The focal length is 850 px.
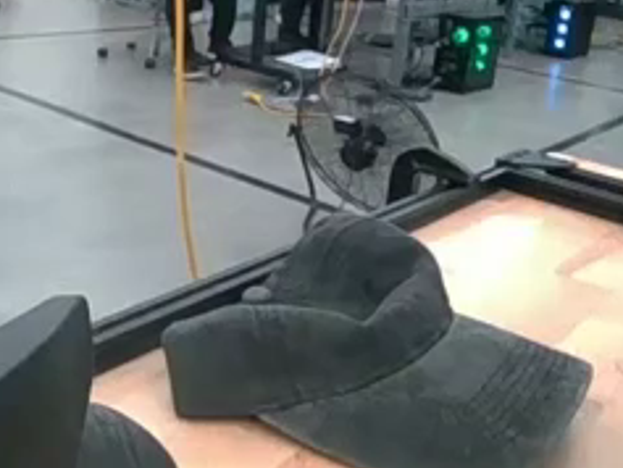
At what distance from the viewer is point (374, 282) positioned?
1.498ft

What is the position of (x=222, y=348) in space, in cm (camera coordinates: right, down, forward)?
(-4.2, 5.3, 40.1)

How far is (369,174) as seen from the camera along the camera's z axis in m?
2.927

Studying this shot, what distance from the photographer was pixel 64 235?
8.329ft

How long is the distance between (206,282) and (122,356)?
0.091 metres

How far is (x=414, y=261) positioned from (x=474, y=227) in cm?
26.7

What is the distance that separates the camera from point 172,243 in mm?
2560

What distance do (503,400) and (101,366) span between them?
0.204 metres

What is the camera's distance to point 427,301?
428 mm

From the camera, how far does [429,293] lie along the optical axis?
0.431m

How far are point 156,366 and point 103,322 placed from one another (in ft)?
0.142

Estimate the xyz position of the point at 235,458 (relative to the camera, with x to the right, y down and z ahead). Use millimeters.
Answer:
(-34, 98, 381)

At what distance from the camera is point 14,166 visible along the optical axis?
118.73 inches

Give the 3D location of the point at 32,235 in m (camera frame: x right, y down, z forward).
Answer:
(-0.832, 0.002, 2.514)

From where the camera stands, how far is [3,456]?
0.272ft

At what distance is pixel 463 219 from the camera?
72.3cm

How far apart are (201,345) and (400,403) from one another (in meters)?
0.095
